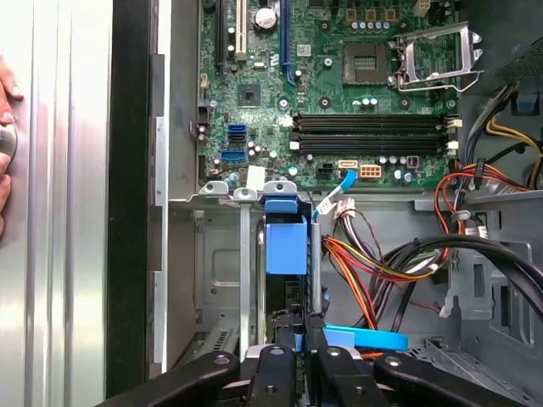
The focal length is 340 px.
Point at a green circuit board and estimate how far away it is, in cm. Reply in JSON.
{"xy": [323, 31], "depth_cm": 32.0}
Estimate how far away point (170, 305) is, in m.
0.237
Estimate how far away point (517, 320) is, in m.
0.301
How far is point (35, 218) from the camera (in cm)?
33.5
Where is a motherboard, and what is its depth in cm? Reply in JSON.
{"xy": [302, 102], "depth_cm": 31.8}
